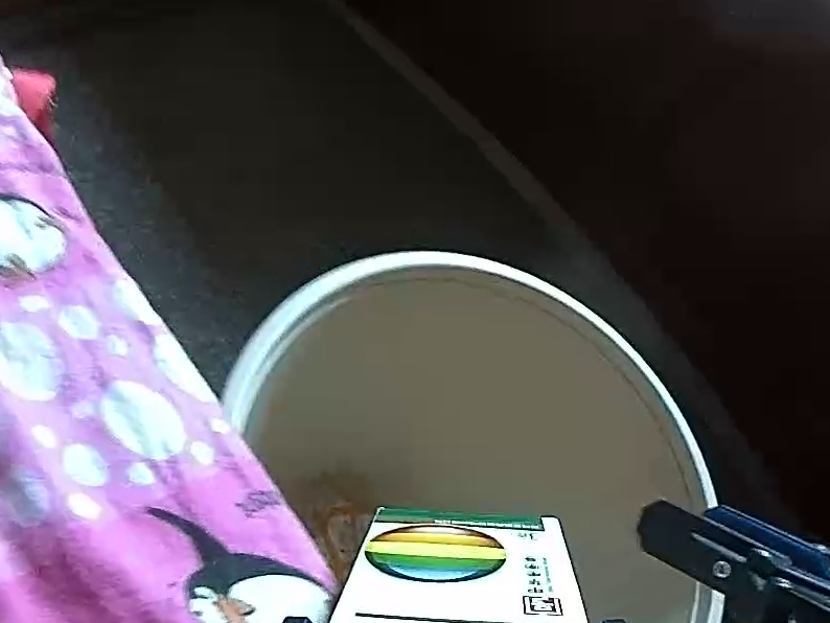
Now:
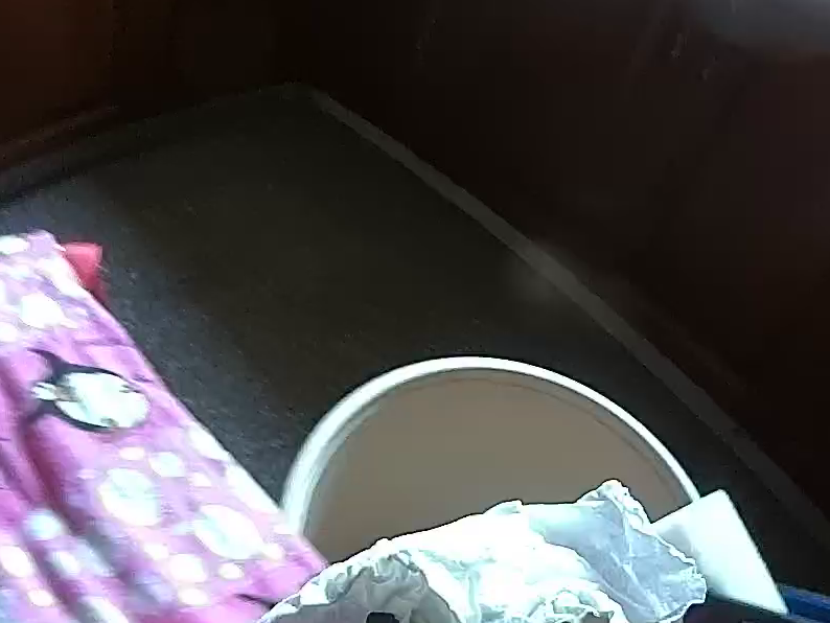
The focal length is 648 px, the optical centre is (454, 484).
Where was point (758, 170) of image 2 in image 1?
[777, 131]
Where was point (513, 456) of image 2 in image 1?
[492, 376]
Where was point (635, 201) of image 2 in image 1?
[640, 139]
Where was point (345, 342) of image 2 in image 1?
[310, 238]
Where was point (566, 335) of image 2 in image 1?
[543, 264]
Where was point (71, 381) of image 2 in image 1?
out of view
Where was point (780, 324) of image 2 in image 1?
[771, 291]
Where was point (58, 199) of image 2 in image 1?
[31, 61]
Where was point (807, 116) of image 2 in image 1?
out of view
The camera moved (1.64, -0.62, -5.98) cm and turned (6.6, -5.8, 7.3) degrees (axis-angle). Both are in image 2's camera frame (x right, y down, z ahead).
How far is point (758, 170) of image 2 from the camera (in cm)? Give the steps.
Same point in image 1: (777, 131)
Lens distortion: too large to triangulate
Estimated depth ≈ 76.4 cm
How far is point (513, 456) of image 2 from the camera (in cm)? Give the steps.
Same point in image 1: (492, 376)
Lens distortion: small
Without the rotation = (492, 376) rotated by (-6.6, 5.8, -7.3) degrees = (548, 443)
Disparity in x = 548 − 513 = 35 px
Pixels from centre = 548 − 454 = 94 px
Depth = (focal length × move right − pixels from centre × move ahead) ÷ disparity = (648 × 1.64 − 94 × (-5.98)) ÷ 35 = (1062.72 − (-562.12)) ÷ 35 = 1624.84 ÷ 35 = 46.4 cm
